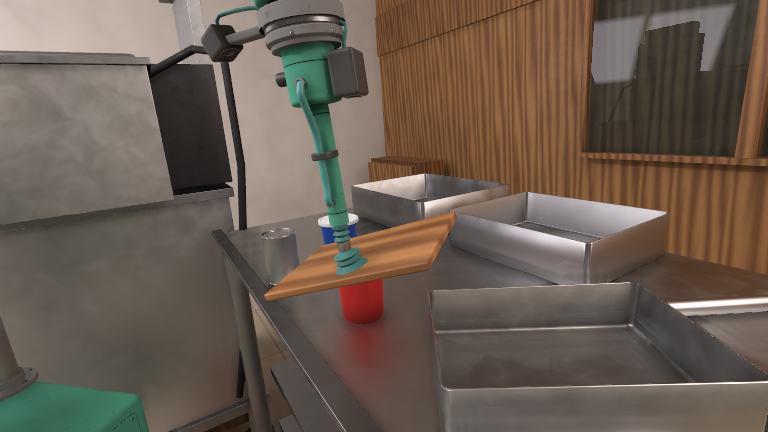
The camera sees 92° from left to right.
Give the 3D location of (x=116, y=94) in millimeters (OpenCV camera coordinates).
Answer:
(-665, -302, 934)

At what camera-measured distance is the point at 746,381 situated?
0.31 metres

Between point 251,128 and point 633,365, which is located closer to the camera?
point 633,365

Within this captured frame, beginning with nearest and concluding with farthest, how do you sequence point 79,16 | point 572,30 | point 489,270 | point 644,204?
point 489,270 < point 644,204 < point 572,30 < point 79,16

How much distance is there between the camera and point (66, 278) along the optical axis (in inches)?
40.38

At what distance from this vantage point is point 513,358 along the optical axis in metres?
0.47

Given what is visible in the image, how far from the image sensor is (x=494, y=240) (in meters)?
0.77

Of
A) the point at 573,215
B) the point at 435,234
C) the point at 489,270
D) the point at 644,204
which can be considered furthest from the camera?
the point at 644,204

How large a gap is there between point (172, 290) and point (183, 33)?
95.7 centimetres

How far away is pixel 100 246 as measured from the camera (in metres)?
1.05

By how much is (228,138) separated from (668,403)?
3512mm

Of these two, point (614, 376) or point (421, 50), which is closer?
point (614, 376)

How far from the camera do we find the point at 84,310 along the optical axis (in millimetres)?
1060

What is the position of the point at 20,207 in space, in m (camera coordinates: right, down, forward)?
(-0.849, -0.020, 0.877)

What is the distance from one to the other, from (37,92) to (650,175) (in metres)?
2.44

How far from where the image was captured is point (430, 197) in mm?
1416

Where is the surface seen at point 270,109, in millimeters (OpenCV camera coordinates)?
(-1047, -983, 3465)

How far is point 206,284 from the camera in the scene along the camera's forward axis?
121.9cm

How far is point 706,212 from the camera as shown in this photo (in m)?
1.78

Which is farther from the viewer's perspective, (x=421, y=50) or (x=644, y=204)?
(x=421, y=50)

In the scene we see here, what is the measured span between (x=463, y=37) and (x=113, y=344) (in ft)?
9.34

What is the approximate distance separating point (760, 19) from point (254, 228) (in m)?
2.03

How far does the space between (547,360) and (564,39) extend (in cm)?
229.8
